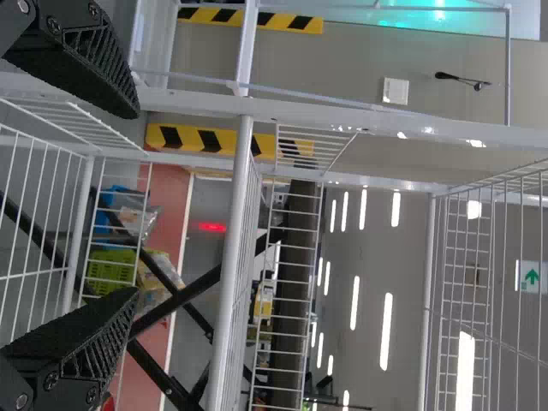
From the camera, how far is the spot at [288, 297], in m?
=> 0.515
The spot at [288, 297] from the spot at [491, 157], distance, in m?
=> 1.442
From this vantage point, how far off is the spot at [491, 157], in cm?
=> 152.3
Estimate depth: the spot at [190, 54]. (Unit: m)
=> 1.638
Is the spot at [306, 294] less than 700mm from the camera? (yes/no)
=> Yes.
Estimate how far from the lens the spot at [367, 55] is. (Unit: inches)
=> 63.2
